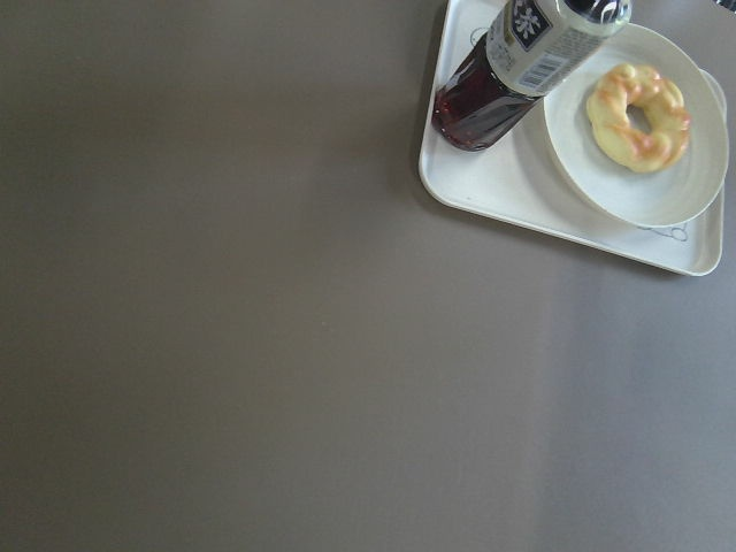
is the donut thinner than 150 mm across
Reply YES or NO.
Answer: YES
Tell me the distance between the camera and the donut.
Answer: About 483 mm
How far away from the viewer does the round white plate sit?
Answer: About 495 mm
